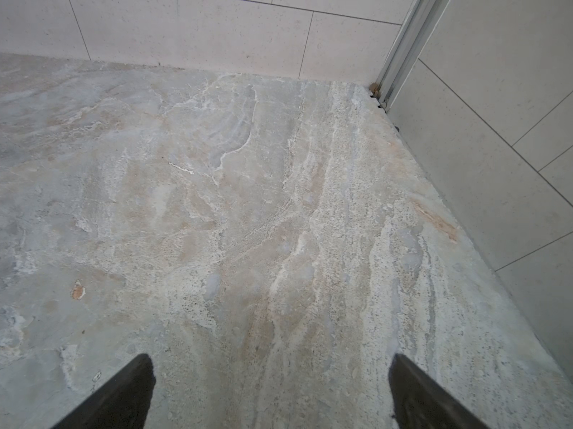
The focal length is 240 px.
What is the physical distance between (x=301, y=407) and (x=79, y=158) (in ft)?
0.866

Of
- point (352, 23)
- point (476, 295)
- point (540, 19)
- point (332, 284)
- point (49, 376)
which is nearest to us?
point (49, 376)

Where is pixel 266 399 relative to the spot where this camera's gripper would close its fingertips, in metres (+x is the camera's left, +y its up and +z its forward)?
(0.004, -0.048, 0.046)

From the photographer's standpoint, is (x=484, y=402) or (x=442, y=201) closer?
(x=484, y=402)

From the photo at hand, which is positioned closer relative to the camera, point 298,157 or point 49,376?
point 49,376

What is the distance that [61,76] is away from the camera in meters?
0.274

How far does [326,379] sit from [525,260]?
24.8cm

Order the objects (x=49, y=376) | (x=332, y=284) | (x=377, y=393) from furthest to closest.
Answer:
1. (x=332, y=284)
2. (x=377, y=393)
3. (x=49, y=376)

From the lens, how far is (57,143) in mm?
215

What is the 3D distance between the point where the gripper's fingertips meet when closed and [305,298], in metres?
0.092

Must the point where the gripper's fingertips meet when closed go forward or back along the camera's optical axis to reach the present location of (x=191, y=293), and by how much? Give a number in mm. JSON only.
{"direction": "forward", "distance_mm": 71}

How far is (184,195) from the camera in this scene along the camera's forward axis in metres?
0.212

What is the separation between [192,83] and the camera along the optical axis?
0.323m

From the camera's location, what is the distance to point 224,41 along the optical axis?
35.2cm

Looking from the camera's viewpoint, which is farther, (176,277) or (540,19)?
(540,19)

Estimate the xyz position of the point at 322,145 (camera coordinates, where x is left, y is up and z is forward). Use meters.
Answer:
(-0.041, 0.077, 0.299)

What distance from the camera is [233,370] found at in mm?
143

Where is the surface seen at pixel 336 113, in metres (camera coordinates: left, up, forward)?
(-0.068, 0.132, 0.352)

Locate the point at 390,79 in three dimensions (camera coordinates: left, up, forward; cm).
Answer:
(-17.0, 20.9, 42.9)

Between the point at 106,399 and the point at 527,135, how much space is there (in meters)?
0.380

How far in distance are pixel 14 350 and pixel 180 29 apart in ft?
1.210

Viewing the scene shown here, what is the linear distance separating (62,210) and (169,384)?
0.503 feet

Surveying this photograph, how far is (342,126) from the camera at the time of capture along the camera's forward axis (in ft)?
1.099

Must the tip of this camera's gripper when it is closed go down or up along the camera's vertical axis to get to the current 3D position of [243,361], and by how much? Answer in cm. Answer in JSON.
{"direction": "down", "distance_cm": 3.2}

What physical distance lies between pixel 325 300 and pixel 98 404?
147 mm

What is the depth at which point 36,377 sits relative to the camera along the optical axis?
4.64 inches

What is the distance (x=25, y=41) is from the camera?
286mm
